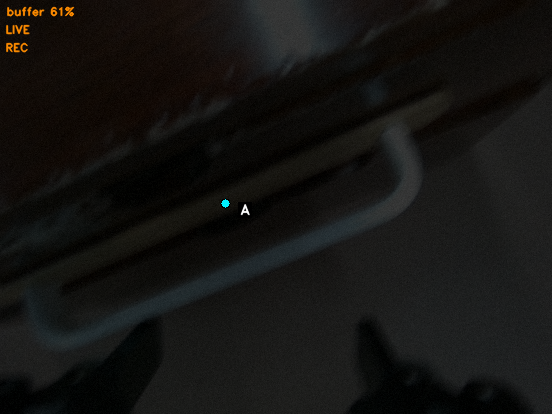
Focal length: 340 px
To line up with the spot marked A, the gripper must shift left.
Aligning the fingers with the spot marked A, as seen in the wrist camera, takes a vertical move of 6.7 cm up.
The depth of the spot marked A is 13.4 cm.
